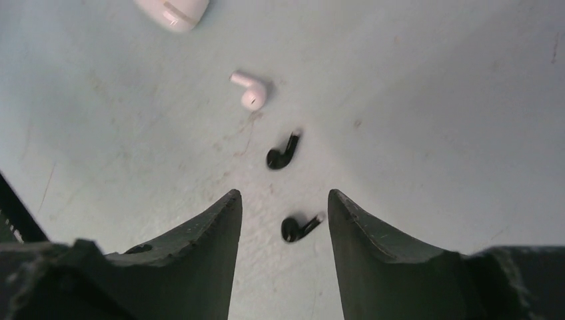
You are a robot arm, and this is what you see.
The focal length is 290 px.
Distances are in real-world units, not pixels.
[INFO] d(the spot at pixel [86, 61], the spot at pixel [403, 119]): 10 inches.
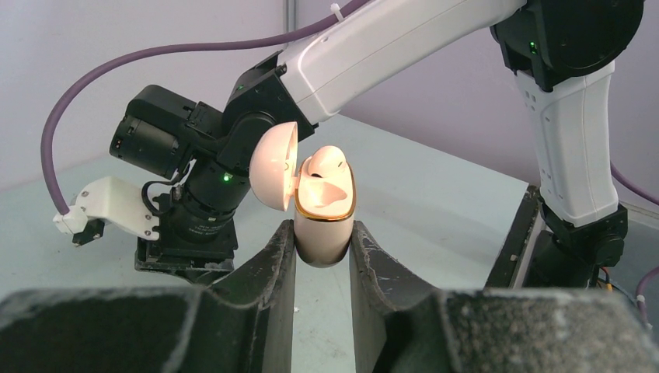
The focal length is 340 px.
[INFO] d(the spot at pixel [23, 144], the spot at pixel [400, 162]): 27 inches.
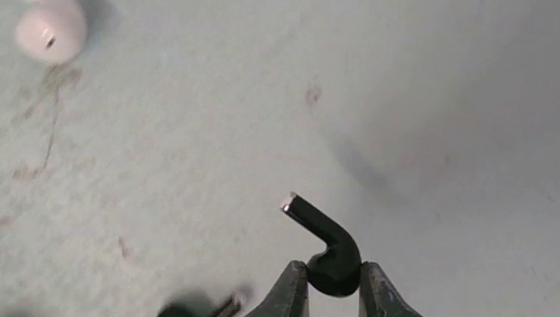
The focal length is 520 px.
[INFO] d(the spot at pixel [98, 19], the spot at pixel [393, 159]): 4 inches.
